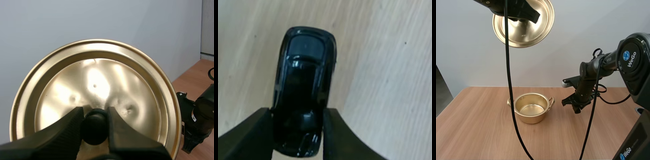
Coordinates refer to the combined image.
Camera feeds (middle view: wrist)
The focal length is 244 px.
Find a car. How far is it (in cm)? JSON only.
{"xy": [304, 87], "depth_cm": 11.7}
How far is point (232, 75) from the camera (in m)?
0.16
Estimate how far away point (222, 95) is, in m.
0.16
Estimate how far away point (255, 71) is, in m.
0.16
